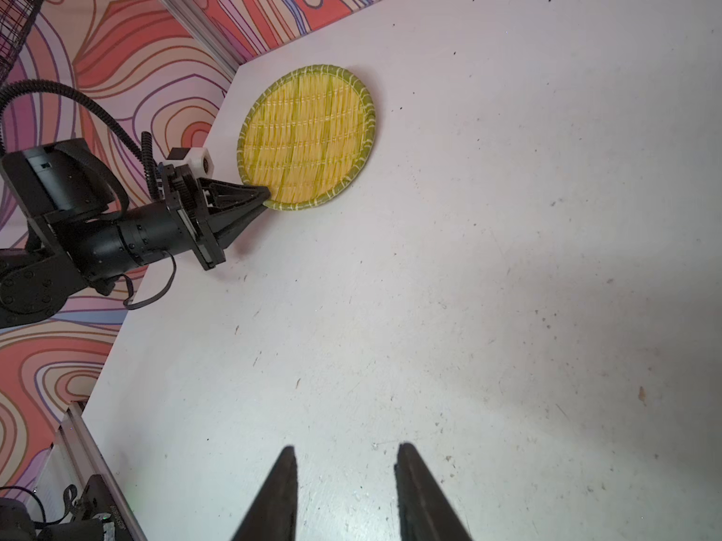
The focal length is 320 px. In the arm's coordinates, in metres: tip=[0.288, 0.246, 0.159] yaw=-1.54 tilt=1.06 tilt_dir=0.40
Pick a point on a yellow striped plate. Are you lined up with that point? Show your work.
Yellow striped plate: at (307, 136)
Where the gripper would land if lowered straight down: (474, 464)
Offset right in the picture ≈ -0.148 m
Offset up in the picture ≈ 0.361 m
Picture right, in the arm's axes = (cos(yaw), sin(yaw)) = (cos(-1.54), sin(-1.54)) = (0.031, -1.000)
Picture up, in the arm's axes = (-sin(yaw), cos(yaw)) = (1.000, 0.031)
Move = offset right × picture right + offset up × picture up = -0.148 × (0.031, -1.000) + 0.361 × (1.000, 0.031) = (0.356, 0.159) m
Target = tip + move = (0.288, 0.246) + (0.356, 0.159) = (0.644, 0.405) m
Length of the move = √(0.356² + 0.159²) = 0.390 m
Lined up (within 0.02 m)? 0.390 ≥ 0.02, so no
